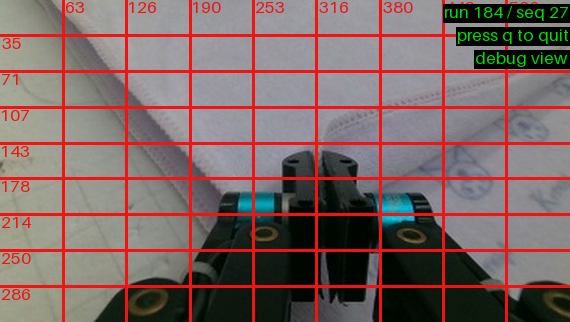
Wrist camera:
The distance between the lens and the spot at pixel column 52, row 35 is 0.173m.
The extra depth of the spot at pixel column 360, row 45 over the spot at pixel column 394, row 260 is 0.126m.
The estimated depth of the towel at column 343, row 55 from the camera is 0.185m.
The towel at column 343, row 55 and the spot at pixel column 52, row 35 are 0.153m apart.
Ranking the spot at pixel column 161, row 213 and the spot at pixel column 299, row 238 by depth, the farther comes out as the spot at pixel column 161, row 213.
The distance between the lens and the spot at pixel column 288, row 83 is 0.165m.
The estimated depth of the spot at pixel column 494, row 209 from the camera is 0.137m.
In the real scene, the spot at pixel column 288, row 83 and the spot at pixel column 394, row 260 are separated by 0.116m, point to point.
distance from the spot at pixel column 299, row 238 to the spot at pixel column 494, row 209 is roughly 0.100m
